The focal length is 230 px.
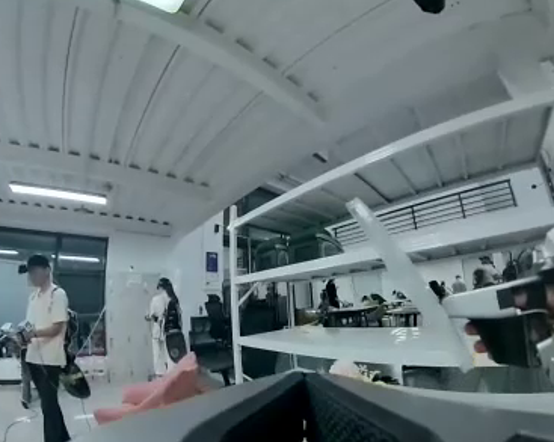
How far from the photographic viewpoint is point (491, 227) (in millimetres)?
581

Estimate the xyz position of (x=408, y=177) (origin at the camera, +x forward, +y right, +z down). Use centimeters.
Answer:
(117.4, 72.7, -26.7)

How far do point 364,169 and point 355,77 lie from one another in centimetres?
113.5

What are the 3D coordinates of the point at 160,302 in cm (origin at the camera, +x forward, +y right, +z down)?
(294.3, -168.1, 110.8)

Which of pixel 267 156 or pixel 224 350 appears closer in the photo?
pixel 267 156

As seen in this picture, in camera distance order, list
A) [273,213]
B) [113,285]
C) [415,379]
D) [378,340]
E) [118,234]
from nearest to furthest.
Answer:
[378,340] < [273,213] < [415,379] < [113,285] < [118,234]

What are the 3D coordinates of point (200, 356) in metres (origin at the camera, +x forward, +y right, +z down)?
(3.606, -1.462, 2.428)

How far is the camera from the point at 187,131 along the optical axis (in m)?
2.258

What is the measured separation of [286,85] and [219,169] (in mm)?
1543

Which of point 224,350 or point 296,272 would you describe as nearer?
point 296,272

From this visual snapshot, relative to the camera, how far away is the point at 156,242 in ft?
14.204

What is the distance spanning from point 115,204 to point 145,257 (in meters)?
1.158

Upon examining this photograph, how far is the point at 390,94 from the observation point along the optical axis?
1.606m

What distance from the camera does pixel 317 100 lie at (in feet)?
6.487

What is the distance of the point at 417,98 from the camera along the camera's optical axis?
150.3 cm

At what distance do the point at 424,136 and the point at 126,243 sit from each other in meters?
4.724

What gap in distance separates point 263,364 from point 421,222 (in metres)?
6.600

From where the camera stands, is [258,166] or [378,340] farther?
[258,166]

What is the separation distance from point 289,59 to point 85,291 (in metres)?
4.554

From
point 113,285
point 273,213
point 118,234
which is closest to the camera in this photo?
point 273,213

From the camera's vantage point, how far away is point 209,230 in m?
5.233

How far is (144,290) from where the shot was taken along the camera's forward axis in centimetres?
357.2

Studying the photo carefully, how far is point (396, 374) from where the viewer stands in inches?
82.78
